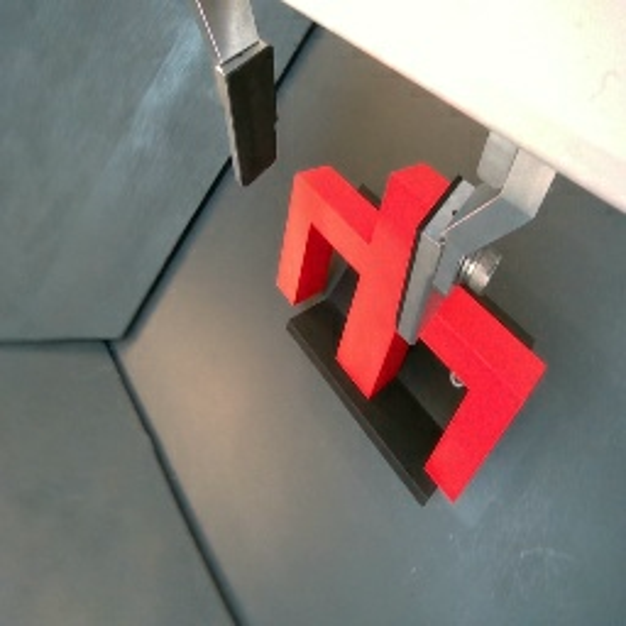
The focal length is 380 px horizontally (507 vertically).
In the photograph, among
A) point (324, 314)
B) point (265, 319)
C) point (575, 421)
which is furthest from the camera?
point (265, 319)

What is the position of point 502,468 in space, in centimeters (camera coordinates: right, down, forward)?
(11.6, 6.9, 22.4)

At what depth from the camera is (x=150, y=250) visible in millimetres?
352

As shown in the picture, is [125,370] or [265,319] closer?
[265,319]

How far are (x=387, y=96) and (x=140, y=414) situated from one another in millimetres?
297

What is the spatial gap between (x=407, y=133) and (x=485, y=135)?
5.5 cm

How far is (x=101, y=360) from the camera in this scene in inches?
14.36

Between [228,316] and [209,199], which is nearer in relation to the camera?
[228,316]

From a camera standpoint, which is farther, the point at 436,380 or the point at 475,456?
the point at 436,380

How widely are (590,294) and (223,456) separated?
0.865 feet

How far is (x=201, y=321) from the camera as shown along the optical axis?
1.105 feet

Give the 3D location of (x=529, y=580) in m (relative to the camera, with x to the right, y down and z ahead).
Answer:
(0.124, 0.112, 0.209)

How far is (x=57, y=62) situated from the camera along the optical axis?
12.38 inches

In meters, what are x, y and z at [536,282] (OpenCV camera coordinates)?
(0.142, -0.014, 0.234)

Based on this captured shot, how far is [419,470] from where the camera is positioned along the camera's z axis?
0.213 meters

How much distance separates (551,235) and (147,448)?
327 mm

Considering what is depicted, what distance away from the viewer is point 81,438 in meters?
0.320

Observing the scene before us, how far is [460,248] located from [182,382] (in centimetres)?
28.5

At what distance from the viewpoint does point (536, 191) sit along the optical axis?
8.0 cm

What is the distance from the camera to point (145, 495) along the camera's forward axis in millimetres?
305

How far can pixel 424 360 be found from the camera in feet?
0.810

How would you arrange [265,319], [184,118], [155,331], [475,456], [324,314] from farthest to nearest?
[155,331]
[184,118]
[265,319]
[324,314]
[475,456]
